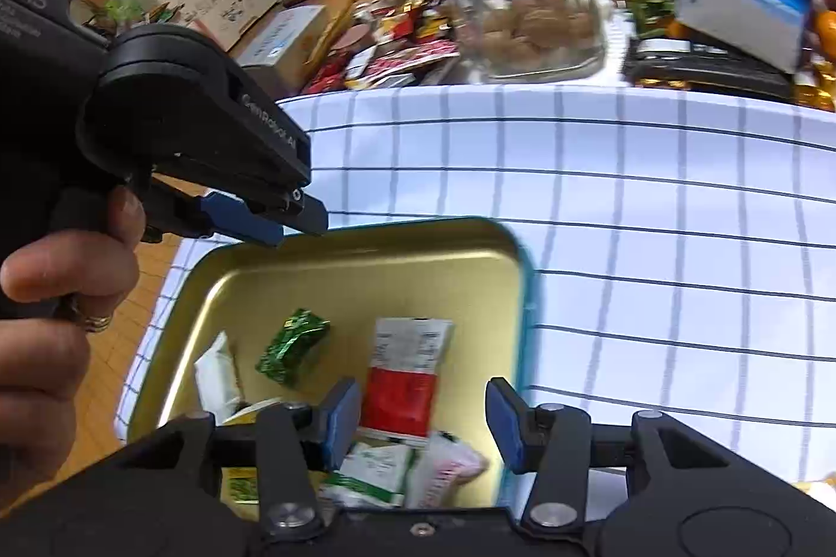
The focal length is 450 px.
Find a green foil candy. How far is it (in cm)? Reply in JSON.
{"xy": [293, 346], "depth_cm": 29.9}
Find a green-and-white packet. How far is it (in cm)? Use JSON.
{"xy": [379, 469], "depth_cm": 22.0}
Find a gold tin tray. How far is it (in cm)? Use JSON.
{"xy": [355, 241], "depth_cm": 31.6}
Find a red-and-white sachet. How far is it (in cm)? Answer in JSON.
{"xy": [409, 370], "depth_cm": 25.6}
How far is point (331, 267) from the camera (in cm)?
33.8
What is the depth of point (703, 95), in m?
0.229
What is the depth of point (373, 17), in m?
0.527
